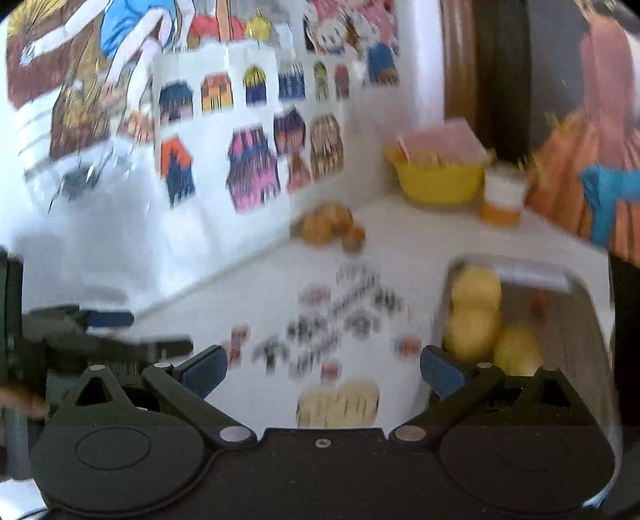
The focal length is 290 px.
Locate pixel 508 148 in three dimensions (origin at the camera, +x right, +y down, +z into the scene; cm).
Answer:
(52.1, -35.7, 66.7)

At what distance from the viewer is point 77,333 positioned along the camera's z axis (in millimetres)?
163

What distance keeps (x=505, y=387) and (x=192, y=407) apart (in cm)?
8.7

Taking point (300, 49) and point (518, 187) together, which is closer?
point (300, 49)

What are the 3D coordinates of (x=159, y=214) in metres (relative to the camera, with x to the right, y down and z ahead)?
(-0.196, -0.073, 0.316)

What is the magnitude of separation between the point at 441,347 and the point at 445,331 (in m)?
0.032

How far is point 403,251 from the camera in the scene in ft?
1.425

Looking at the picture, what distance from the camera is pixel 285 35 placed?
0.317 meters

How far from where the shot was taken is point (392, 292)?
361mm

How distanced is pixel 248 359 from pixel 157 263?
0.570 feet

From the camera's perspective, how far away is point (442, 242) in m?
0.446

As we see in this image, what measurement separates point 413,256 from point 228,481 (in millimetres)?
413

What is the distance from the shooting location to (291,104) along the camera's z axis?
366 millimetres

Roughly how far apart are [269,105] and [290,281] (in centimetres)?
23.6

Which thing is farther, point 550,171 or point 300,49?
point 550,171

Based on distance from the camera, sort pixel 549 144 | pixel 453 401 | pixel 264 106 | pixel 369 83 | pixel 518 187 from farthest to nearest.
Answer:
pixel 549 144
pixel 369 83
pixel 518 187
pixel 264 106
pixel 453 401

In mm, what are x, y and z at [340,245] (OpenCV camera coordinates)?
(28, -47, 458)

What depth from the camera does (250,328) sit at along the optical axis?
0.327 meters

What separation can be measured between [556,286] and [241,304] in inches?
16.74

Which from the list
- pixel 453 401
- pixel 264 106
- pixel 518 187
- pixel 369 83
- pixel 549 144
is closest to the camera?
pixel 453 401

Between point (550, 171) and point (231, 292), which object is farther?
point (550, 171)

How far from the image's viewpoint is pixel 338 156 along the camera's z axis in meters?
0.480

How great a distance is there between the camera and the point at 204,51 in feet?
0.846
